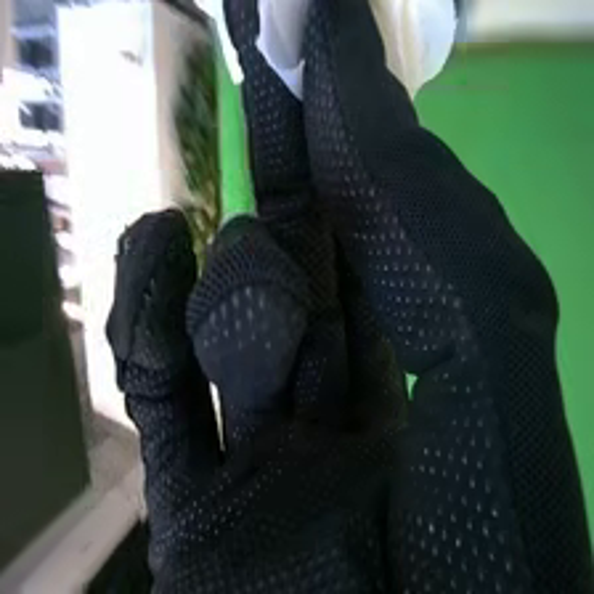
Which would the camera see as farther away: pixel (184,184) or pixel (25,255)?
pixel (184,184)
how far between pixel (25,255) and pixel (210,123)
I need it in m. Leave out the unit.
2.21
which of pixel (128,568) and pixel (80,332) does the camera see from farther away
pixel (80,332)
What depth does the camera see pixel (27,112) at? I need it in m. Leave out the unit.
2.88
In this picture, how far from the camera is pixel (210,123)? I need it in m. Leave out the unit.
2.52
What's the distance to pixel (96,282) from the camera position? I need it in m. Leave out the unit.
2.77
